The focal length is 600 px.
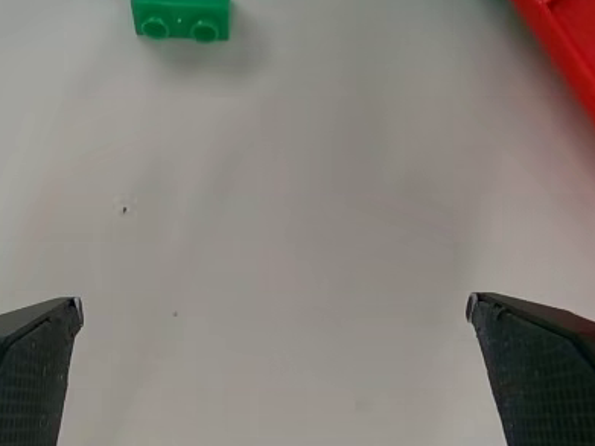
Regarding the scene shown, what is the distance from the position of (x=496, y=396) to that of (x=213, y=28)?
0.147 metres

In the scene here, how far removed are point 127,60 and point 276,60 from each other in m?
0.052

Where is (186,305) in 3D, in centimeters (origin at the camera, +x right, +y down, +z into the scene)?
(-3.3, 2.4, 17.4)

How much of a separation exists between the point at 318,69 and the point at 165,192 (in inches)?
2.77

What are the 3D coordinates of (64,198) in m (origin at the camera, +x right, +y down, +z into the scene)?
(-0.074, -0.008, 0.186)

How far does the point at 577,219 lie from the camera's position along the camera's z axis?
19.9 cm

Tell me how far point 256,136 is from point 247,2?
5.5cm

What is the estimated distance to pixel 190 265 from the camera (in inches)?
7.12

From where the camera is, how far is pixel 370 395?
0.165 metres

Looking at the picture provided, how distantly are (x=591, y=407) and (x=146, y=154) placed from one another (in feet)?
0.513

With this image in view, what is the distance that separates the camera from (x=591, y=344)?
0.075m

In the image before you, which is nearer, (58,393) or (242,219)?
(58,393)

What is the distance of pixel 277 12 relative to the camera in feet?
0.729

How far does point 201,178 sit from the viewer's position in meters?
0.194

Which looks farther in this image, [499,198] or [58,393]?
[499,198]

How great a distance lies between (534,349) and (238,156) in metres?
0.132

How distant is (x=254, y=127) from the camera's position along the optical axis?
0.203 meters

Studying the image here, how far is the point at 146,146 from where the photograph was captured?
19.6 cm

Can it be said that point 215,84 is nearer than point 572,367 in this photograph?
No

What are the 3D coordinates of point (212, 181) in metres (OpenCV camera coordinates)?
(-0.028, -0.013, 0.194)

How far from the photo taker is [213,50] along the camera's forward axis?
0.699 feet
